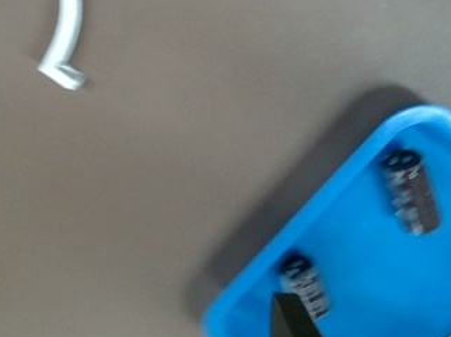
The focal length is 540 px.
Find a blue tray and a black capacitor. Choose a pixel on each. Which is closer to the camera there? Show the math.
Blue tray: at (402, 291), depth ≈ 46.1 cm
Black capacitor: at (402, 165), depth ≈ 39.1 cm
Compare the depths: 39.1 < 46.1
Closer: black capacitor
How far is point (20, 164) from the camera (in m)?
0.43
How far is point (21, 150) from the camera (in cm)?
42.4
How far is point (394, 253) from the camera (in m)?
0.45
